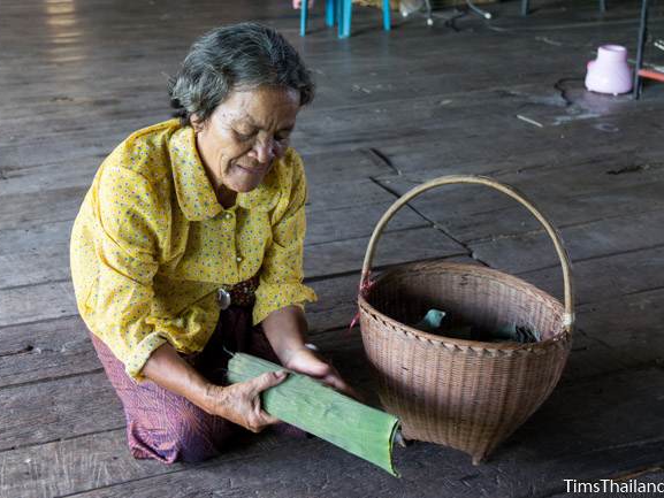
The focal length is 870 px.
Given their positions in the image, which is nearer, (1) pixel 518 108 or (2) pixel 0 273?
(2) pixel 0 273

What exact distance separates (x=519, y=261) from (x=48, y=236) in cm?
124

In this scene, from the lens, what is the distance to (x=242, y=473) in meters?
1.46

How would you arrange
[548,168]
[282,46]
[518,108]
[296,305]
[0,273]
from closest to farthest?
[282,46], [296,305], [0,273], [548,168], [518,108]

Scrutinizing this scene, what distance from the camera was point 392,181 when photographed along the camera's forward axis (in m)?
2.75

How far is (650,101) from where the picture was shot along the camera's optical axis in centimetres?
361

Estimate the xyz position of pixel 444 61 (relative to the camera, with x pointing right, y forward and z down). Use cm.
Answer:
(55, 425, -91)

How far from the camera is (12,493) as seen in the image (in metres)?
1.40

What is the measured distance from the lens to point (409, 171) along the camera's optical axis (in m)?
2.84

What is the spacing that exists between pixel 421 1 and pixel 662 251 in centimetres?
355

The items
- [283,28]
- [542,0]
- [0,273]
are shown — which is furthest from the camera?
[542,0]

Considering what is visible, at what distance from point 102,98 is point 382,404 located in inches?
97.4

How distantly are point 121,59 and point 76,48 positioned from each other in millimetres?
365

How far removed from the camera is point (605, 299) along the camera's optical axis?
203 centimetres

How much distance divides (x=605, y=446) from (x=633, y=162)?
5.25 ft

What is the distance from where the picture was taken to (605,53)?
3642 mm

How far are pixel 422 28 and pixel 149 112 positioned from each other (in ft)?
7.25

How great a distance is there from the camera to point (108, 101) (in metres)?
3.54

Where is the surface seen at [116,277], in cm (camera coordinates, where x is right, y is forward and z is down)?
(-34, 137, 5)

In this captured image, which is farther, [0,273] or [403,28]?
[403,28]

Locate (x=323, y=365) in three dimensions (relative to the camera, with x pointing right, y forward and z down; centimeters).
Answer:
(-1, 149, 20)

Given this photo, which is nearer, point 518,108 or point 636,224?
point 636,224

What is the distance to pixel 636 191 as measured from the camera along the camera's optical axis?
105 inches
